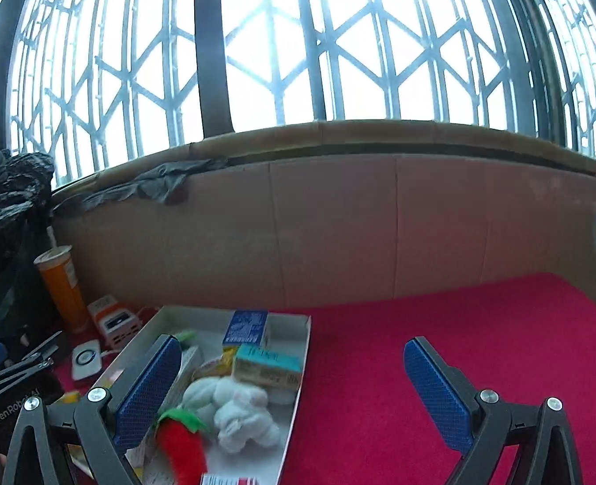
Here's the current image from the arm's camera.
[request] How far into the scene is the teal tissue pack located at (267, 364), counting from the camera?
[reply] ~26.1 cm
[request] The point at (429, 385) — depth?
[reply] ~7.8 cm
[request] The teal tissue pack located at (267, 364) and the white plush located at (238, 408): distance?
[reply] ~5.8 cm
